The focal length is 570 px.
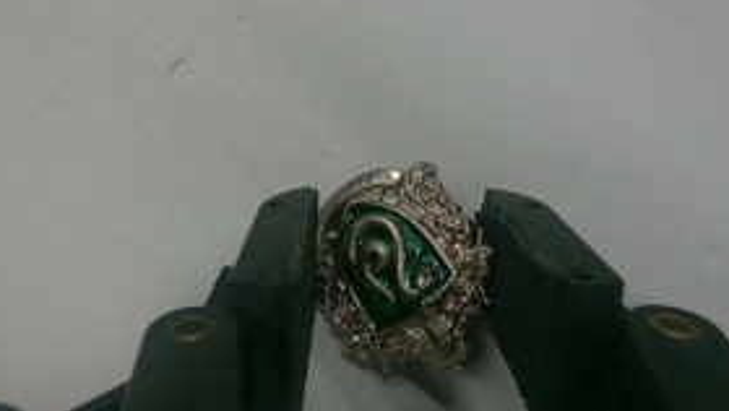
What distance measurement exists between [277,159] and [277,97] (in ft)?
0.052

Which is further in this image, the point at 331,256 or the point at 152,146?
the point at 152,146

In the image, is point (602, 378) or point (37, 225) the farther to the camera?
point (37, 225)

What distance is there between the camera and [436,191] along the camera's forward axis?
0.093 meters

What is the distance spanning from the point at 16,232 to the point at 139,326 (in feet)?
0.114

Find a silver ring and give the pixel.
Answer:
(391, 264)

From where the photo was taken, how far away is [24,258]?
0.377ft

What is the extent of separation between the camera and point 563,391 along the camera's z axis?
0.073 metres

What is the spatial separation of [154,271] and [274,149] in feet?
0.118

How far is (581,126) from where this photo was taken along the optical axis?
127mm

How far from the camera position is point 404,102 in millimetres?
129

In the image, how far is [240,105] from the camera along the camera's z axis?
12.8 cm

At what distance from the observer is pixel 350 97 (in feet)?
0.423

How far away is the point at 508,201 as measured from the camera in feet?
0.305

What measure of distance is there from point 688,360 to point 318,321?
5.4 cm

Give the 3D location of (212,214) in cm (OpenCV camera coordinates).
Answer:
(-3.2, 0.2, 11.9)

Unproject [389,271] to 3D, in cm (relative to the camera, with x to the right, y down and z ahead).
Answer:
(0.4, 1.0, 8.9)
